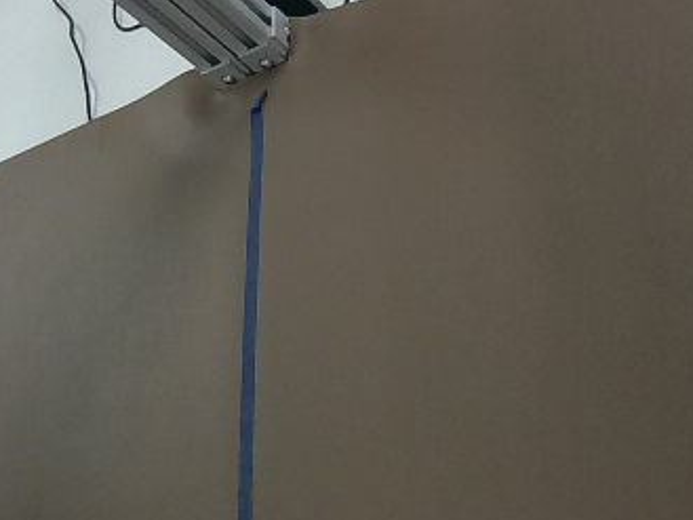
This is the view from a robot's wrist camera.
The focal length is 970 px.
Operator: the surface at column 489, row 1 or the surface at column 664, row 369 nearer to camera
Robot: the surface at column 664, row 369
Operator: the depth at the surface at column 432, row 304?
Robot: 526 millimeters
Operator: Less than 400 millimeters between the lens and the surface at column 293, row 118? Return a boolean.
Robot: false
Operator: How far would I have to move to get from the surface at column 432, row 304 to the surface at column 302, row 232 in a straight line?
Robot: 111 millimeters
Operator: Checking: how far is the surface at column 106, row 140 from my camera right now?
Robot: 750 millimeters
Operator: If I'm looking through this camera, how far away is the surface at column 279, row 161?
Robot: 634 millimeters
